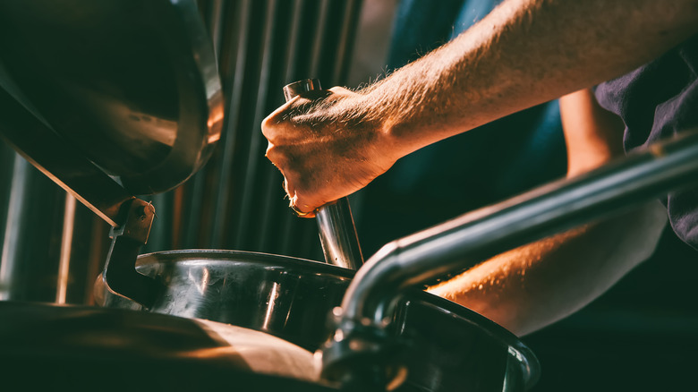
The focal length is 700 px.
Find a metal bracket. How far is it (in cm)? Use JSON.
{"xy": [129, 254], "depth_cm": 64.9}
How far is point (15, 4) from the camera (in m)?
0.56
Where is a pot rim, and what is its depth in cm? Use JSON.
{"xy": [412, 295], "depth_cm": 58.0}
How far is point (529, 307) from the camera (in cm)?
90.0
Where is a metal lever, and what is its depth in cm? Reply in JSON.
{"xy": [332, 213], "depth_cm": 75.4}
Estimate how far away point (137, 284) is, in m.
0.63
